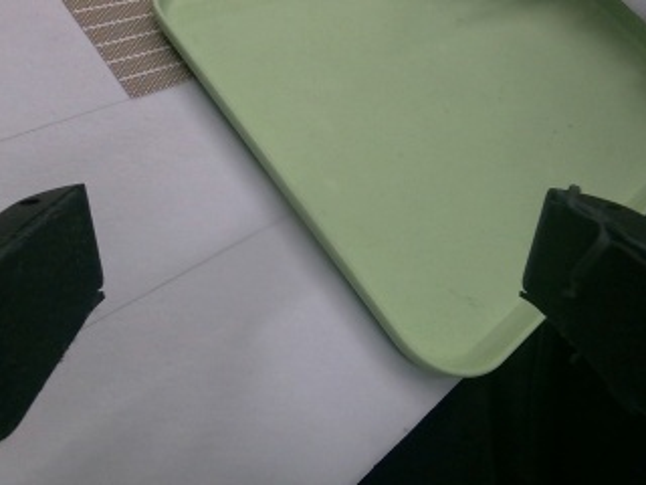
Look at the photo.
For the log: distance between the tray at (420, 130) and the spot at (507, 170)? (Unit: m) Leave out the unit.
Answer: 0.059
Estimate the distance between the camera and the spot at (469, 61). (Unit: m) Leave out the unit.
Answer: 0.309
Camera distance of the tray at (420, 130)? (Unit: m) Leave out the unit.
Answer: 0.263
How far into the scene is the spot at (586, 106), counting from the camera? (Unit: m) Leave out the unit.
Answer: 0.331
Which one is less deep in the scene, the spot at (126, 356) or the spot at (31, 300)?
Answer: spot at (31, 300)
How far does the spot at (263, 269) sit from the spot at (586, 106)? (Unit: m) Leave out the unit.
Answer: 0.277
